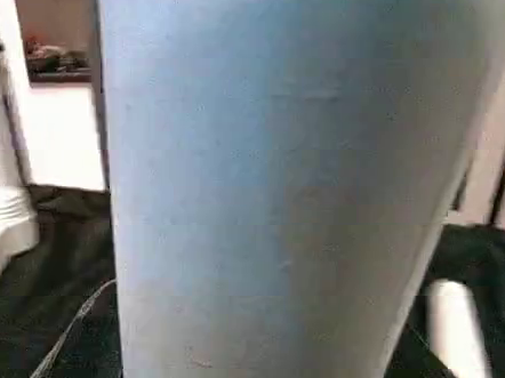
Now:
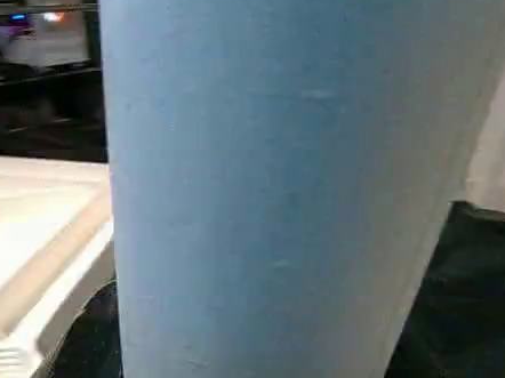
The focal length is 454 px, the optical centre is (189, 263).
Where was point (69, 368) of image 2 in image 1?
on the gripper
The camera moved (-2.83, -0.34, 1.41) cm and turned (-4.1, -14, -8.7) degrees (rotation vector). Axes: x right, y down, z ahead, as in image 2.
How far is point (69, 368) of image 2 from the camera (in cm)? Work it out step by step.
Same point in image 1: it moves with the camera, so can't triangulate
Estimated depth ≈ 6.9 cm
